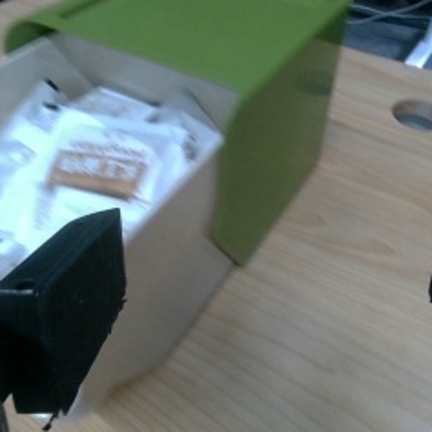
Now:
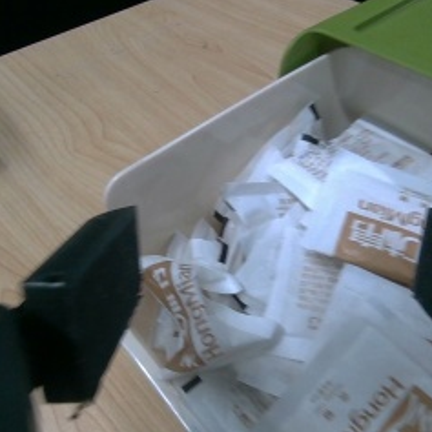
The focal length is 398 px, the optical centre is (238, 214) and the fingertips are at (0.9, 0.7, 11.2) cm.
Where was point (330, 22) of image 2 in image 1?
[43, 14]
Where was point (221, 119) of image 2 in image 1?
out of view
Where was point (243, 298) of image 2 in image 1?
out of view
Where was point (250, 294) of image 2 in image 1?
out of view
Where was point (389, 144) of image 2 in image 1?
[114, 102]
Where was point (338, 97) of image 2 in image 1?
[77, 71]
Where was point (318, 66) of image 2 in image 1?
[44, 48]
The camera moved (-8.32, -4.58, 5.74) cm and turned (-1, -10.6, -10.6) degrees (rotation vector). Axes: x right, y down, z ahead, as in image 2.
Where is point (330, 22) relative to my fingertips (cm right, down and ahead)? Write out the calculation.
Match in image 1: (43, 14)
Lens distortion: small
Corrected for the turn = (43, 14) rotated by (1, 10.6, 10.6) degrees = (163, -7)
Shift in x = 163 - 330 = -167 px
Pixels from centre = 163 - 238 = -75 px
Depth = (focal length * move right - pixels from centre * move ahead) / shift = (398 * (-8.32) - (-75) * 5.74) / (-167) = (-3311.36 - (-430.5)) / (-167) = -2880.86 / (-167) = 17.3 cm
Right of the camera = (x - centre x) * depth / focal length = (330 - 238) * 17.3 / 398 = 4.0 cm
Down from the camera = (y - centre y) * depth / focal length = (22 - 214) * 17.3 / 398 = -8.3 cm
From the fingertips = (right, down, depth) - fingertips = (4.0, -8.3, 17.3) - (0.9, 0.7, 11.2) = (3.1, -9.0, 6.1) cm
Would closing now pinch that exact spot? no
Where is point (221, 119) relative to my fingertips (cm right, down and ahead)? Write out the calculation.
Match in image 1: out of view, so can't triangulate
Depth by eye ~ 15.5 cm
Right of the camera = (x - centre x) * depth / focal length = (221 - 238) * 15.5 / 398 = -0.7 cm
Down from the camera = (y - centre y) * depth / focal length = (119 - 214) * 15.5 / 398 = -3.7 cm
From the fingertips = (right, down, depth) - fingertips = (-0.7, -3.7, 15.5) - (0.9, 0.7, 11.2) = (-1.6, -4.4, 4.3) cm
Would closing now pinch that exact spot? no
